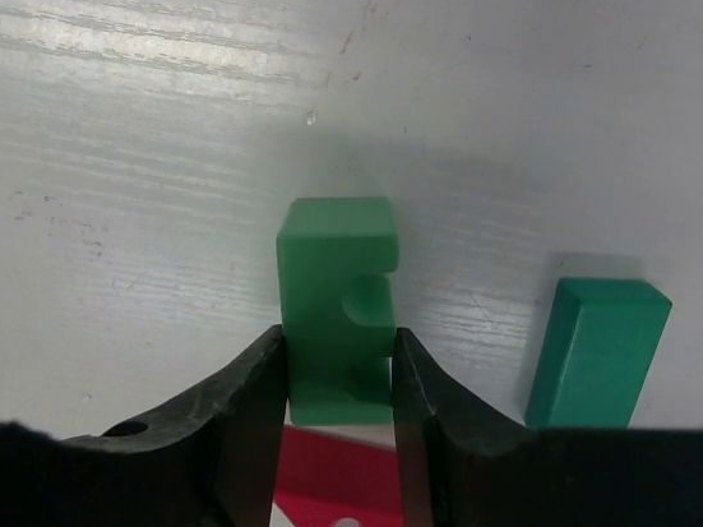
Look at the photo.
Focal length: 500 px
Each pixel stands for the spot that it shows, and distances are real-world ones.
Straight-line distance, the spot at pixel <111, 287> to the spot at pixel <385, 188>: 9.1 cm.
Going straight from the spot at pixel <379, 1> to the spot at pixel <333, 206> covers 5.3 cm.
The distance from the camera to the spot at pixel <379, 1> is 12.7 cm.
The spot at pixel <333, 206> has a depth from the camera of 13.9 cm.
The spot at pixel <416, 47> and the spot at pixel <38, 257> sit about 12.6 cm from each other.
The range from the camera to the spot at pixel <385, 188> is 14.6 cm.
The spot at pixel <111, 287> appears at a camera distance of 15.7 cm.
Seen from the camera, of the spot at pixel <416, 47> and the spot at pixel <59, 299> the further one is the spot at pixel <59, 299>.
